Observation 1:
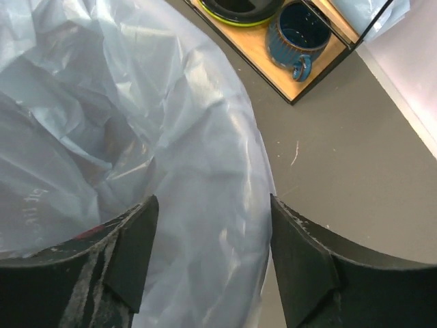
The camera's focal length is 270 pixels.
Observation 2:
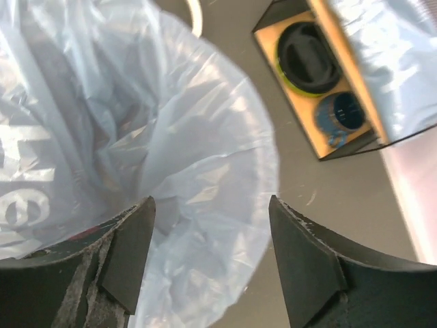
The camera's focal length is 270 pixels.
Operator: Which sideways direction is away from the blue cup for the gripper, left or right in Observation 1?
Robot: Left.
